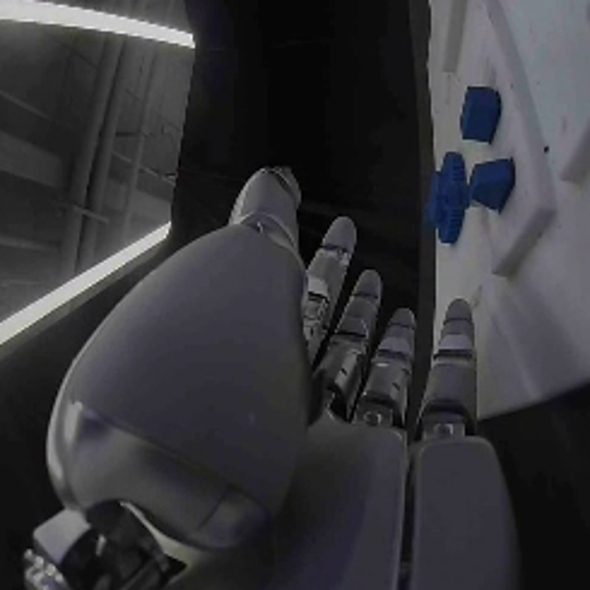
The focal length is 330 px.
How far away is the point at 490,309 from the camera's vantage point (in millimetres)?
155

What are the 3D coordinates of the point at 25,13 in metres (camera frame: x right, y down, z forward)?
(-1.156, -0.936, 0.834)

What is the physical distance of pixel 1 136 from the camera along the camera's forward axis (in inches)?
52.60

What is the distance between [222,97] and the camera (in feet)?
4.807

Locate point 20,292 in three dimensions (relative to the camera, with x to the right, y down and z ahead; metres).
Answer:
(-2.010, 0.095, 1.867)

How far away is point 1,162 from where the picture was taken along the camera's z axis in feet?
4.575

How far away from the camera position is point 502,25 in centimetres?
12.0

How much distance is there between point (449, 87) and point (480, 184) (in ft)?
0.564

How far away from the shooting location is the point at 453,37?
199mm

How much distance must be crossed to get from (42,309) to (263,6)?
59.90 inches

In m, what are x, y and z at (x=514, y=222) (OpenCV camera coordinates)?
(0.087, -0.018, 0.113)

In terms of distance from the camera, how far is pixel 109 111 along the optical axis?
1840mm

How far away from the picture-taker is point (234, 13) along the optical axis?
124.0 centimetres

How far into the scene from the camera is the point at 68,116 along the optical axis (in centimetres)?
176.7
